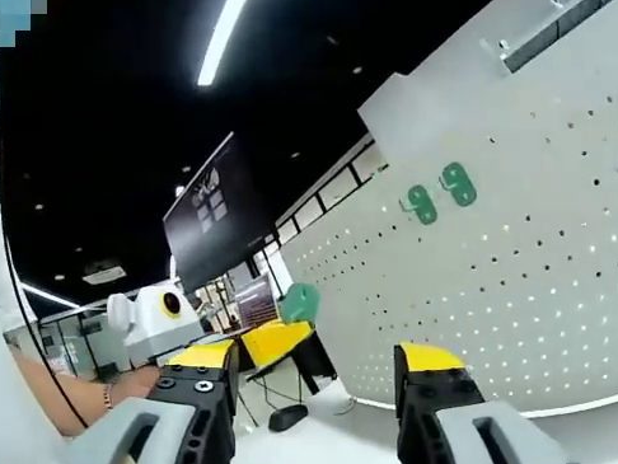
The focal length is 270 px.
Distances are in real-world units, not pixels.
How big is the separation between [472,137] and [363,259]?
22.2 centimetres

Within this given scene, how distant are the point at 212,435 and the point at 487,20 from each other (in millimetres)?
3097

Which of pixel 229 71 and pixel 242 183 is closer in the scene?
pixel 242 183

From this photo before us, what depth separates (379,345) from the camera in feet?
1.28

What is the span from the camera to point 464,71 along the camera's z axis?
1.98m

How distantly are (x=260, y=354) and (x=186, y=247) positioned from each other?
0.92 meters

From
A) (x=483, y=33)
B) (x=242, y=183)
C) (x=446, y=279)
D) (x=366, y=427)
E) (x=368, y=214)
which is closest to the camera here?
(x=446, y=279)

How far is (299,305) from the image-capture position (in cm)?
19.5

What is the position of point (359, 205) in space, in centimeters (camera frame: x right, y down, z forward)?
(6.6, -3.5, 35.1)

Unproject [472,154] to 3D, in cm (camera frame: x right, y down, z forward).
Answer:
(15.5, -7.2, 21.4)

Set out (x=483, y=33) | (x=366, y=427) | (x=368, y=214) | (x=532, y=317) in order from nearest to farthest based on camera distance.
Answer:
1. (x=532, y=317)
2. (x=368, y=214)
3. (x=366, y=427)
4. (x=483, y=33)

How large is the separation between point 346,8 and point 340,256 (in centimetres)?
238.6

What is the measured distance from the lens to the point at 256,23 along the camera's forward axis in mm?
1665

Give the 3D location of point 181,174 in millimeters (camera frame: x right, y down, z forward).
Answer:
(-1580, -692, 3007)

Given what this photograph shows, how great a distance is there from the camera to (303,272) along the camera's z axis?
0.51m

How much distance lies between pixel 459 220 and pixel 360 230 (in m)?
0.14

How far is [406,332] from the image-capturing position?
0.34 meters

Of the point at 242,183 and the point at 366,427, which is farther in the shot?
the point at 242,183

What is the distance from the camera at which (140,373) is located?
184 millimetres

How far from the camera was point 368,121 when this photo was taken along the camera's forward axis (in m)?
2.94

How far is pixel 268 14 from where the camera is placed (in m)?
1.62

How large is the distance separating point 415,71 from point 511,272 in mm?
2988

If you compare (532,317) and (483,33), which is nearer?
(532,317)
